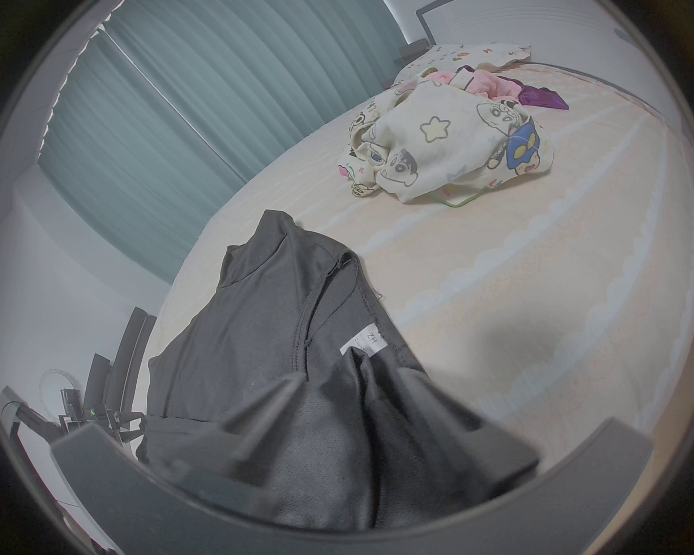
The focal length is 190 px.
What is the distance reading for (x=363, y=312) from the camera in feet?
0.454

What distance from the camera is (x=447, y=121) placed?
107mm

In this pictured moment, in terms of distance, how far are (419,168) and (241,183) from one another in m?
1.664

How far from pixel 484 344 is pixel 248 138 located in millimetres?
1690

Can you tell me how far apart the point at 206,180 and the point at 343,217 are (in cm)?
170.7

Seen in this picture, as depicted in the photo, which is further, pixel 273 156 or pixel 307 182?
pixel 273 156

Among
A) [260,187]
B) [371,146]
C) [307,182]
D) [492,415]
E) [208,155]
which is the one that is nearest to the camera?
[492,415]

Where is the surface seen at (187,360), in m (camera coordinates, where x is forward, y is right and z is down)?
(0.233, -0.260, 0.135)

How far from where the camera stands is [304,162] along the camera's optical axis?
0.512 meters

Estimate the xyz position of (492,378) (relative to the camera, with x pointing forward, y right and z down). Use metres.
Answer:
(0.076, 0.077, 0.053)

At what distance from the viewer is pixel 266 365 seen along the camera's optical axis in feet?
0.498

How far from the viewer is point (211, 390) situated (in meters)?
0.168

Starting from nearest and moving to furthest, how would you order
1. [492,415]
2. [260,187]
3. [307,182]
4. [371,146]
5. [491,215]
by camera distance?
1. [492,415]
2. [491,215]
3. [371,146]
4. [307,182]
5. [260,187]

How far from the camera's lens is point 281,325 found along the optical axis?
171 millimetres

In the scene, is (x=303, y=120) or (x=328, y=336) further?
(x=303, y=120)

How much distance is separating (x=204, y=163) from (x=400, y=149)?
173.7 cm

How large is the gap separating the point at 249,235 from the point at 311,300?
300 millimetres

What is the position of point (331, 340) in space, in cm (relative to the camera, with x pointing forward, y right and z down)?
(13.9, -1.2, 4.8)

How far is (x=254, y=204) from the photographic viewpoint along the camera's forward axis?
0.523 meters

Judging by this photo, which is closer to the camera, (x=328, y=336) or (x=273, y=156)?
(x=328, y=336)

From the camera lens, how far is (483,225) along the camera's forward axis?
127 mm

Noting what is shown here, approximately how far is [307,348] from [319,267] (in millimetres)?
80

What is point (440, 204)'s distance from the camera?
0.529ft
